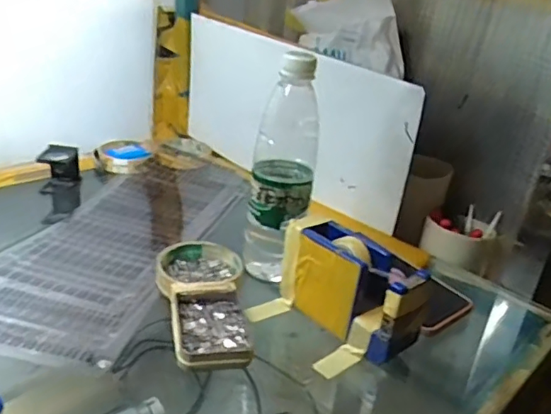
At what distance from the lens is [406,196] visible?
67.1 centimetres

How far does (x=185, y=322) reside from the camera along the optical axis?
1.603 ft

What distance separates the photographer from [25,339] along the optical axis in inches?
17.52

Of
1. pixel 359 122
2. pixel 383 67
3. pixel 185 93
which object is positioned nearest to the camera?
pixel 359 122

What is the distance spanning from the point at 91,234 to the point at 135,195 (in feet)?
0.36

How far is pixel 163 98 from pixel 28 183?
27.0 centimetres

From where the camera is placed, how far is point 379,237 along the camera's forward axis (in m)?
0.69

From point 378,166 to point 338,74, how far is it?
0.400 feet

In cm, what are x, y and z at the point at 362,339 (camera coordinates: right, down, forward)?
(7.6, 11.4, 47.3)

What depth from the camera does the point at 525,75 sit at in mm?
637

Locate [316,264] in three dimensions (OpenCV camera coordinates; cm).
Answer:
(3.7, 5.2, 49.4)

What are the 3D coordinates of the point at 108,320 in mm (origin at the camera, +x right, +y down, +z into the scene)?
(-147, 100, 481)

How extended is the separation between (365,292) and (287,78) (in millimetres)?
203

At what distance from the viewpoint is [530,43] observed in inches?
24.63

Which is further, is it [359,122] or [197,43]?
[197,43]

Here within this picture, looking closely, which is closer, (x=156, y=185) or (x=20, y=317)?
(x=20, y=317)

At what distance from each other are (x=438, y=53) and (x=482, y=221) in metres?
0.23

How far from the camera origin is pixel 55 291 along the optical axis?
20.11 inches

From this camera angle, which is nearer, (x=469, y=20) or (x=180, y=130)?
(x=469, y=20)

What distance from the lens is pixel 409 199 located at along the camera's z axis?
677 mm

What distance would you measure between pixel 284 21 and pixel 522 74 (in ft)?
1.46

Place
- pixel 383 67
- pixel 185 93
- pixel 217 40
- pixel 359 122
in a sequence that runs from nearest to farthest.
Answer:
1. pixel 359 122
2. pixel 383 67
3. pixel 217 40
4. pixel 185 93

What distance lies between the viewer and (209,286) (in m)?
0.51
